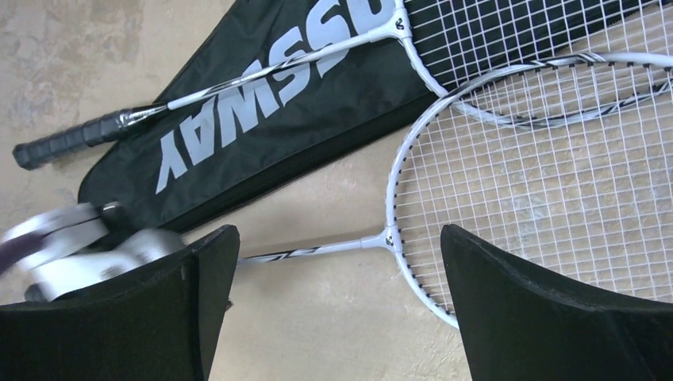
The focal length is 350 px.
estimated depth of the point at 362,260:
0.29m
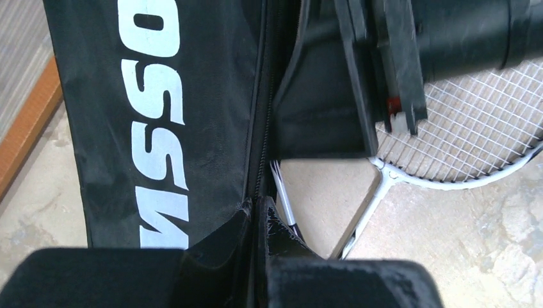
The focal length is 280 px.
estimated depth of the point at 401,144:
0.24m
